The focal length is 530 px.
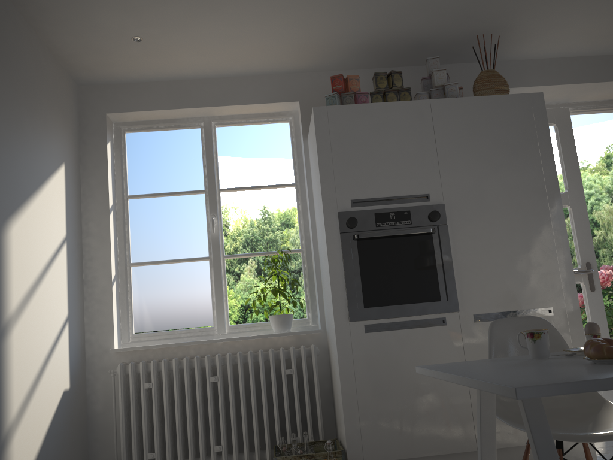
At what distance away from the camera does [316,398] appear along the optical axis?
315 cm

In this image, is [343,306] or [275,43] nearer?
[343,306]

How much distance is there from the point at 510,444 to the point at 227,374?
1660mm

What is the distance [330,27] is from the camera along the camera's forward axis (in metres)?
3.12

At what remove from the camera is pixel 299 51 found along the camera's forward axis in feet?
11.0

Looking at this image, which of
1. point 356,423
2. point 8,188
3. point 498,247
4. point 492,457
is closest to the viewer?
point 492,457

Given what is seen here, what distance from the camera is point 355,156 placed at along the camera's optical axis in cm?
302

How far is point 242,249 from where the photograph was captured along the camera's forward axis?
12101mm

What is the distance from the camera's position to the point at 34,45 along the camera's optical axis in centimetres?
288

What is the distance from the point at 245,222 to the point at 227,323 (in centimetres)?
885

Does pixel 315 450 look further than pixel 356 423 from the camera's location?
Yes

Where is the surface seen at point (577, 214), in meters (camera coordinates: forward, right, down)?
(3.91, 2.00, -0.27)

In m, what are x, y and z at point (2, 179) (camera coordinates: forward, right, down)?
(2.40, -1.38, -0.32)

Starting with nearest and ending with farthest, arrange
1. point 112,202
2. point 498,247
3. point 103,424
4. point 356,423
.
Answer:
point 356,423 < point 498,247 < point 103,424 < point 112,202

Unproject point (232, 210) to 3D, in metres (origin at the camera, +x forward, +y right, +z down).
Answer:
(12.15, -1.69, -0.92)

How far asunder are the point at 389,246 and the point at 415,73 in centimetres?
144

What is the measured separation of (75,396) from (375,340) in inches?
68.7

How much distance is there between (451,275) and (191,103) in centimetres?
203

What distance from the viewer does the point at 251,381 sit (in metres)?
3.14

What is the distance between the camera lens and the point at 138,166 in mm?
3658

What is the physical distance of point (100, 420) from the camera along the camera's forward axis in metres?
3.20

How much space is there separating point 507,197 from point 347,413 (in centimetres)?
151
